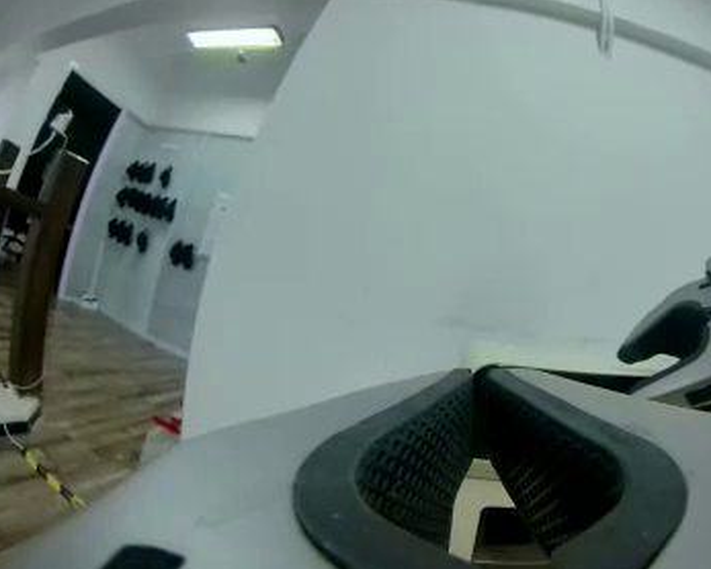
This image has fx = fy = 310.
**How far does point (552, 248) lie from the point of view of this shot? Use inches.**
24.4 in

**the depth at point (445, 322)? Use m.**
0.682 m

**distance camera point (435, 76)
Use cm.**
73.7 cm

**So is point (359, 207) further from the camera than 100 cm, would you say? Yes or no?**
No

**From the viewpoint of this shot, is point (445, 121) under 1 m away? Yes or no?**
Yes

